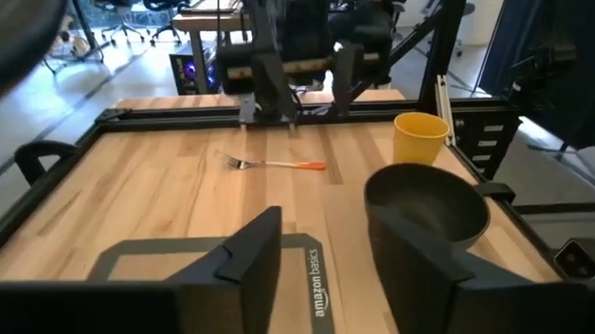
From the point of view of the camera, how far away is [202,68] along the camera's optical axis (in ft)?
6.51

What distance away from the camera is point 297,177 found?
1.768 ft

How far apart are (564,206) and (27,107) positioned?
4.10 m

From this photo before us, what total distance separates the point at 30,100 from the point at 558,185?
167.44 inches

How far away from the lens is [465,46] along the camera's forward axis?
3.58 metres

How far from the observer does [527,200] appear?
1676 millimetres

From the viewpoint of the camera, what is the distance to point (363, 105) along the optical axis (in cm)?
72.9

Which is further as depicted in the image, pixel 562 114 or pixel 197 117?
pixel 562 114

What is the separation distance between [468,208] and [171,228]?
0.41m

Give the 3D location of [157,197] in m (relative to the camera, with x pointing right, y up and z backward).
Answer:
(-0.228, -0.049, -0.500)

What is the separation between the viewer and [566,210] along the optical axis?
157.0 cm

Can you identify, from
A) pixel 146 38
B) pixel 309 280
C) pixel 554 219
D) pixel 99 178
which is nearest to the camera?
pixel 309 280

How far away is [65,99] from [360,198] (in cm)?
339.5

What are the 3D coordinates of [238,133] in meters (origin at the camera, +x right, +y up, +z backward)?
(-0.127, 0.071, -0.661)

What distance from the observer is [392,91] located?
32.53 inches

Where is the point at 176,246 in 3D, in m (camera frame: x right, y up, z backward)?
(-0.165, -0.109, -0.418)

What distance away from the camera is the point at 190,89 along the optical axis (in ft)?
8.30

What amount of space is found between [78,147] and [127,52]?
4.16 metres

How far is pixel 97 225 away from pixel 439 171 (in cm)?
50.0

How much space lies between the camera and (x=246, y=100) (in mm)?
732

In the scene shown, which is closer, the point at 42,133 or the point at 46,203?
the point at 46,203

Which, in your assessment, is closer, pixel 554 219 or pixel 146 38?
pixel 554 219

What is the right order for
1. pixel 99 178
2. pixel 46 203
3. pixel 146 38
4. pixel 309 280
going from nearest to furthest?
pixel 309 280
pixel 46 203
pixel 99 178
pixel 146 38
